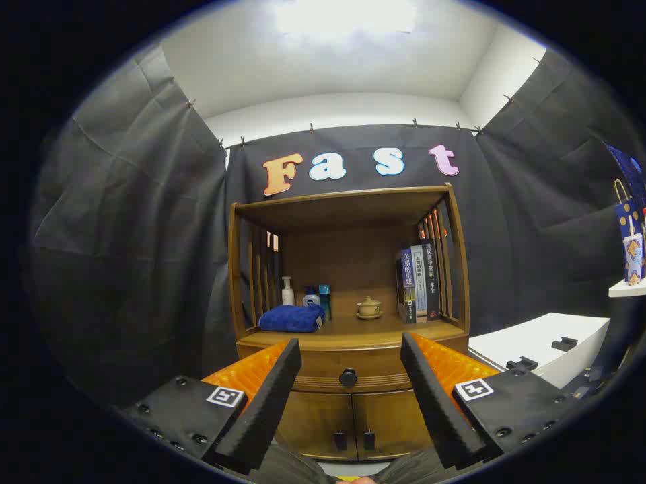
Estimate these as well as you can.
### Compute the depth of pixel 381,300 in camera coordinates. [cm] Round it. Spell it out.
Eighty-four centimetres.

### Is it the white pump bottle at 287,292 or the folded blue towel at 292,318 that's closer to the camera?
The folded blue towel.

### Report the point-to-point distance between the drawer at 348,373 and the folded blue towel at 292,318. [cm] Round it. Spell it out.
Twenty-nine centimetres.

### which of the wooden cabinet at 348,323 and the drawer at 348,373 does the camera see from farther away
The wooden cabinet.

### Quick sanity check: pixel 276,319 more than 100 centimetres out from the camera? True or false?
False.

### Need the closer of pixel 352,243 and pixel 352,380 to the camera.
Pixel 352,380.

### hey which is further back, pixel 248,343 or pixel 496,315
Pixel 496,315.

